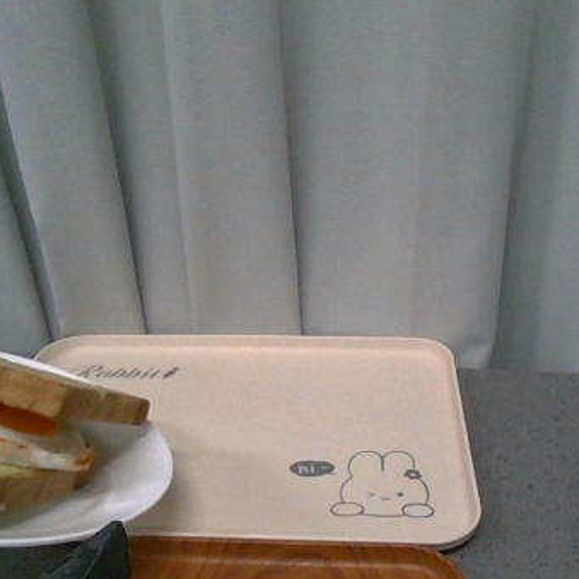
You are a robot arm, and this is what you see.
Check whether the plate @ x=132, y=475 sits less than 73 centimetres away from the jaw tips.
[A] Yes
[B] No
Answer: A
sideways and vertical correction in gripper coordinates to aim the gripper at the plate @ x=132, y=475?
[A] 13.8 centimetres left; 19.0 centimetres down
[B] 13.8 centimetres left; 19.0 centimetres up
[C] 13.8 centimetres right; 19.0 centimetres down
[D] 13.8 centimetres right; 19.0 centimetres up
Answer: A
